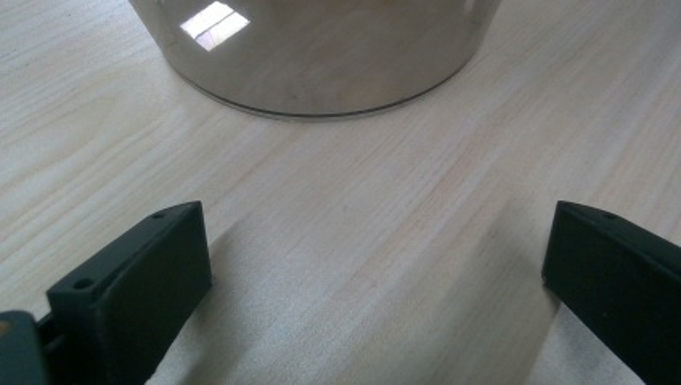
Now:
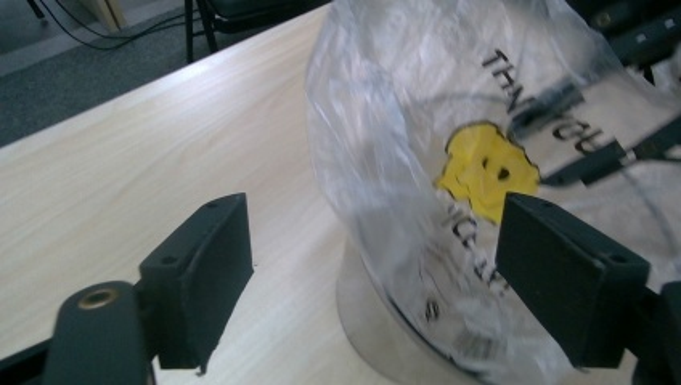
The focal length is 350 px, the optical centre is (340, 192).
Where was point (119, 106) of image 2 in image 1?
out of view
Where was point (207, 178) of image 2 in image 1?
out of view
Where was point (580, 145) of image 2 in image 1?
moved
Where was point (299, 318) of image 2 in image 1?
[73, 33]
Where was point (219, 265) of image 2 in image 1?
on the gripper
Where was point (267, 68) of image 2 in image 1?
out of view
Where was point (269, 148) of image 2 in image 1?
out of view
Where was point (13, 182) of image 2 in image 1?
out of view
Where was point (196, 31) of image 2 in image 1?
out of view
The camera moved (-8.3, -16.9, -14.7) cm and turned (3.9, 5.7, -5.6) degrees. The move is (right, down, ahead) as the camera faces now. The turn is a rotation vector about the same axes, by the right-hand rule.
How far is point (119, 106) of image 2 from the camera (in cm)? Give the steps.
In image 1: out of view, so can't triangulate
Depth ≈ 37.0 cm
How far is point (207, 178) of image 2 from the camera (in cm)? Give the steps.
In image 1: out of view, so can't triangulate
Depth ≈ 33.8 cm
